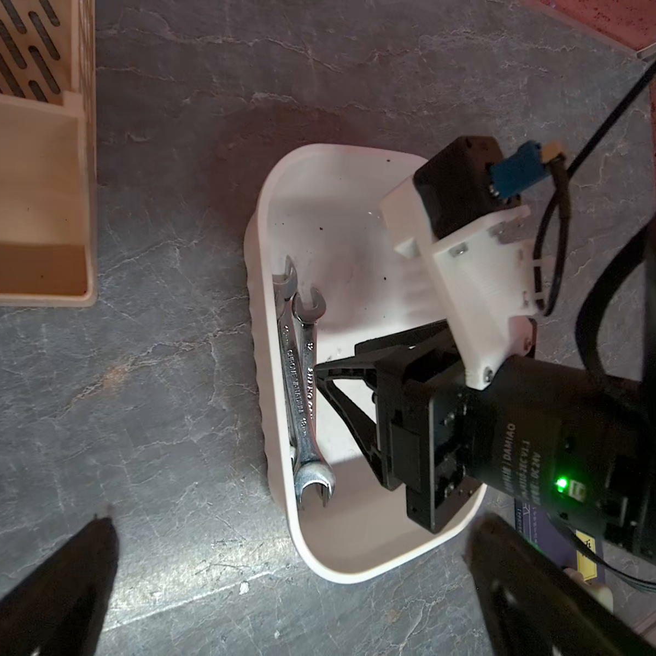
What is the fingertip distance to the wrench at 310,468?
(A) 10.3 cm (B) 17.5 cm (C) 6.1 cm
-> B
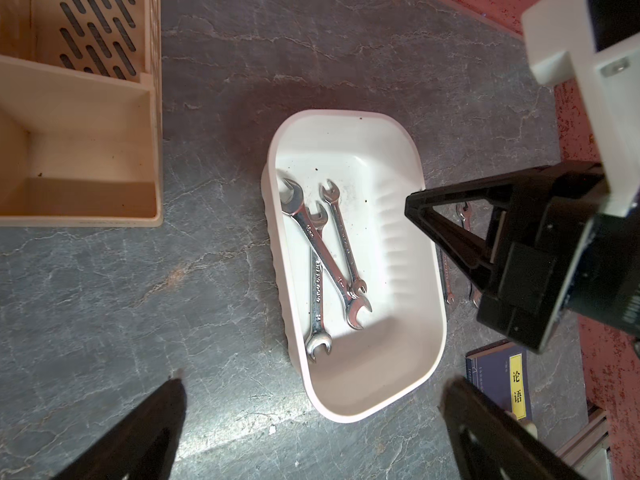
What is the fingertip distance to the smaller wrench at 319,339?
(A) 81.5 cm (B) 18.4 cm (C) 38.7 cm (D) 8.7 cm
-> B
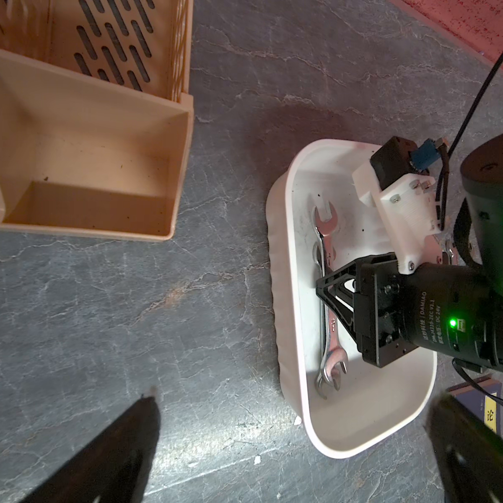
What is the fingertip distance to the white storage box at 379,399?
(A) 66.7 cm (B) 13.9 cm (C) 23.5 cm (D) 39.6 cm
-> C
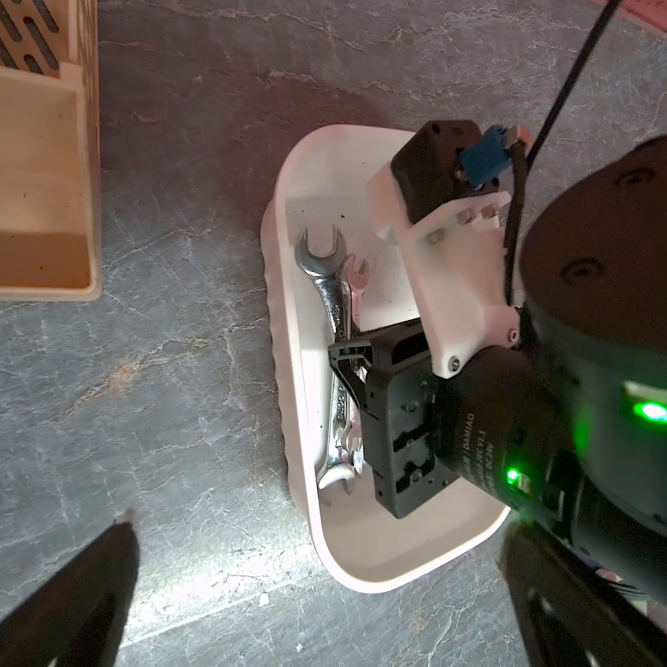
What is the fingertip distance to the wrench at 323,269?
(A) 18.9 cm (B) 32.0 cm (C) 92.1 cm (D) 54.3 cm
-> A
